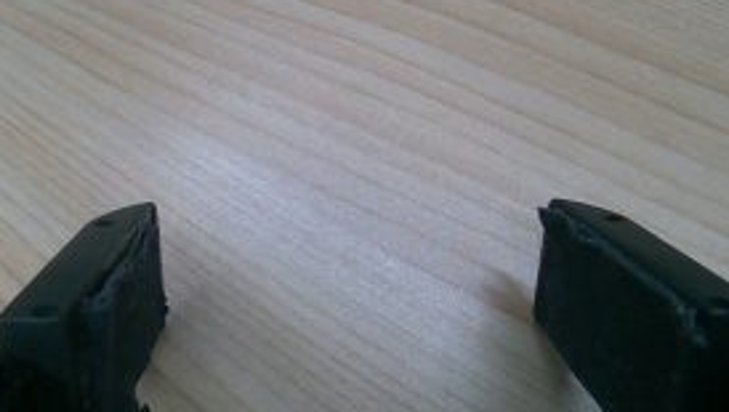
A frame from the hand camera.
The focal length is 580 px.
<question>What is the range offset of point <698, 41> behind point <286, 381>? Give it in millimetres. Reply in plain English.</question>
<answer>Point <698, 41> sits 50mm further back.</answer>
<question>Taking depth into account, what's the distance between point <698, 41> and point <442, 264>? Give it in millimetres. Reply in plain English.</question>
<answer>I get 92mm.</answer>
<question>What's the depth of point <160, 344> in this frame? Give it in millimetres. Reply in plain English.</question>
<answer>102mm, roughly.</answer>
<question>Of point <693, 11> and point <442, 264>, which has the smaller depth? Reply in plain English.</question>
<answer>Point <442, 264>.</answer>
<question>Is it the case that point <464, 376> lies farther from the camera than point <589, 152>?</question>
<answer>no</answer>
<question>Using depth, how far is point <589, 152> from point <693, 11>? Give it in millimetres. Reply in plain English.</question>
<answer>Around 58mm, point to point.</answer>
